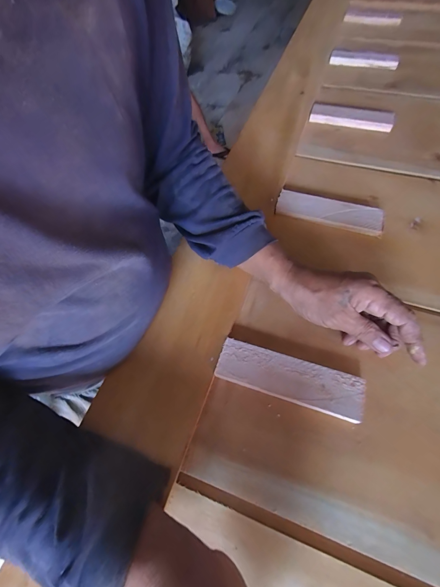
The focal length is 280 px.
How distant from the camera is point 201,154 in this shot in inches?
13.88

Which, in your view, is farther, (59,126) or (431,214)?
(431,214)

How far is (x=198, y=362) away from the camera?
320 millimetres

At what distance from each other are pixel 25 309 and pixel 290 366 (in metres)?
0.254

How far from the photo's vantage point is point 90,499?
0.210 meters

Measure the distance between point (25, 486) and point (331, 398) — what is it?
276 millimetres

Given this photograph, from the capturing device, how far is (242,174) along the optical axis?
50.5 cm

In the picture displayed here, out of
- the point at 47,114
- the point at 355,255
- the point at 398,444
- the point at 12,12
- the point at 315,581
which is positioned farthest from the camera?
the point at 355,255

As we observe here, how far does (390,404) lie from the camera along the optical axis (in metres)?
0.304

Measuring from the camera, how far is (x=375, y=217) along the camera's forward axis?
0.419 metres

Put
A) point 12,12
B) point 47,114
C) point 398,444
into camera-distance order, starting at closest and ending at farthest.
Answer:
point 12,12, point 47,114, point 398,444

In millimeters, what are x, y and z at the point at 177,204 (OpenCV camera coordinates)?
(-55, -115, 365)

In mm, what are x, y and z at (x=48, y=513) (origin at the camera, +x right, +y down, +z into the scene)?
(-122, 157, 203)

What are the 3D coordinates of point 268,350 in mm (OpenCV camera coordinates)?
(55, 65, 326)

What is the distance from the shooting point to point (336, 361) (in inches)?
13.06

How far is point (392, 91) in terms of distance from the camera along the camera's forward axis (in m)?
0.612

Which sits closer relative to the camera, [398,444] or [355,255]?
[398,444]

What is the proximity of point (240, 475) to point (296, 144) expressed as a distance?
1.738 feet

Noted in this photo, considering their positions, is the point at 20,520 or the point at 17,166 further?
the point at 20,520

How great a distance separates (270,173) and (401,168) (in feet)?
0.730

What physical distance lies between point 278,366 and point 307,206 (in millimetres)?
256

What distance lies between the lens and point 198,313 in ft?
1.164

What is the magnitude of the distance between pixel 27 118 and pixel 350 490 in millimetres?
383
